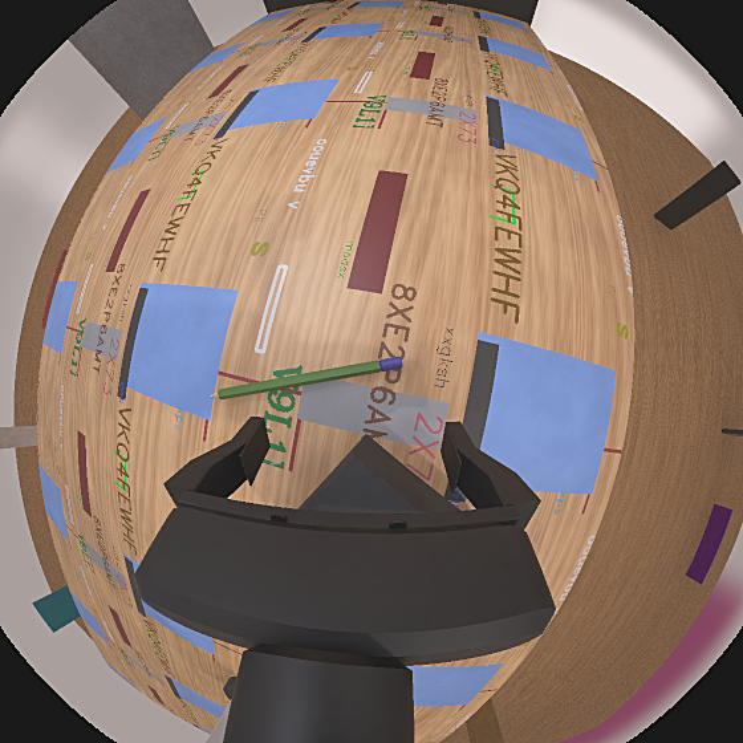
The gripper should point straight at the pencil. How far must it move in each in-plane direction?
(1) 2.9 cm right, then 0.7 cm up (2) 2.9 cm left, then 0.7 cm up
(2)
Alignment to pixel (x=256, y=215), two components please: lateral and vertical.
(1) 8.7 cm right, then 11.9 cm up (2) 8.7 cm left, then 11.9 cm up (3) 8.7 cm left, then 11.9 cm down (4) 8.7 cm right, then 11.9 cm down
(2)
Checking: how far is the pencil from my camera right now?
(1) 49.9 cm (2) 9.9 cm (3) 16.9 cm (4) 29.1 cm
(3)
